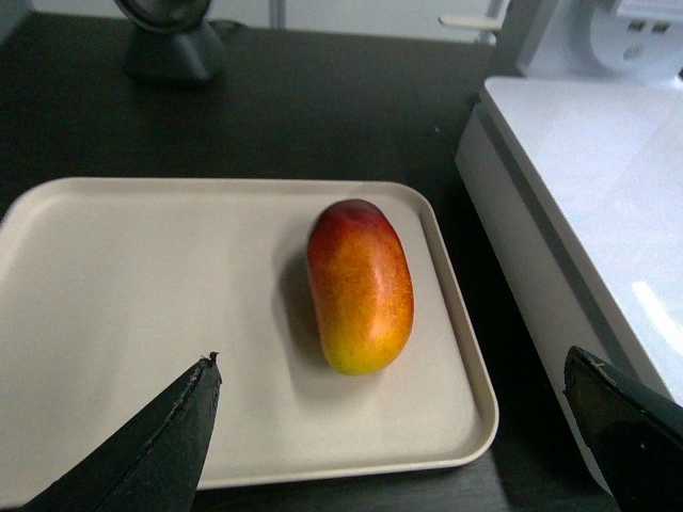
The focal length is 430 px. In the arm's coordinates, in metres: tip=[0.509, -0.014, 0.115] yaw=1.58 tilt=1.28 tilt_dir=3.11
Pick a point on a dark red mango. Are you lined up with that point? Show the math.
Dark red mango: at (361, 287)
Spot straight below the gripper: (339, 511)
Error right in the image ≈ 0.007 m
Error up in the image ≈ 0.092 m
Image right, in the arm's axes = (cos(yaw), sin(yaw)) = (cos(1.58), sin(1.58)) = (-0.009, 1.000)
Image up, in the arm's axes = (-sin(yaw), cos(yaw)) = (-1.000, -0.009)
Move = error right · image right + error up · image up = 0.007 · (-0.009, 1.000) + 0.092 · (-1.000, -0.009) = (-0.092, 0.006) m
Target = tip + move = (0.509, -0.014) + (-0.092, 0.006) = (0.417, -0.008) m
Distance to move = √((-0.092)² + 0.006²) = 0.092 m
Lined up (within 0.02 m)? 0.092 ≥ 0.02, so no
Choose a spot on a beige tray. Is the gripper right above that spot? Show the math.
Beige tray: at (128, 287)
Spot straight below the gripper: (339, 511)
Error right in the image ≈ -0.136 m
Error up in the image ≈ 0.127 m
Image right, in the arm's axes = (cos(yaw), sin(yaw)) = (cos(1.58), sin(1.58)) = (-0.009, 1.000)
Image up, in the arm's axes = (-sin(yaw), cos(yaw)) = (-1.000, -0.009)
Move = error right · image right + error up · image up = -0.136 · (-0.009, 1.000) + 0.127 · (-1.000, -0.009) = (-0.126, -0.137) m
Target = tip + move = (0.509, -0.014) + (-0.126, -0.137) = (0.383, -0.151) m
Distance to move = √((-0.126)² + (-0.137)²) = 0.186 m
Lined up (within 0.02 m)? 0.186 ≥ 0.02, so no
